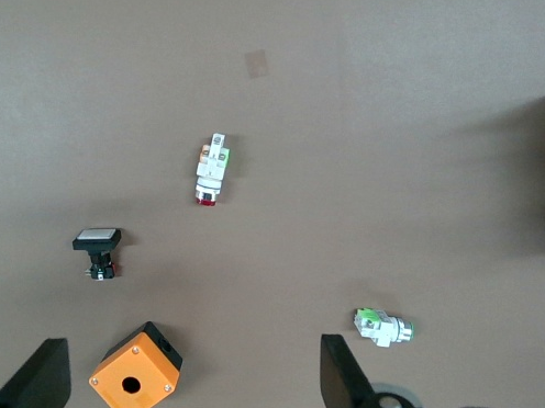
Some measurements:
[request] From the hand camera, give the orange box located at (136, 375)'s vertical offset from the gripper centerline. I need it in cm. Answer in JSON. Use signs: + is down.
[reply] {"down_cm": 18.3}
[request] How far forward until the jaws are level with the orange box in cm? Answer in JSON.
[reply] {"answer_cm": 30.7}
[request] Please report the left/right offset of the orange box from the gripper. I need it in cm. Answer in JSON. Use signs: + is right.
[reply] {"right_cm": -9.1}
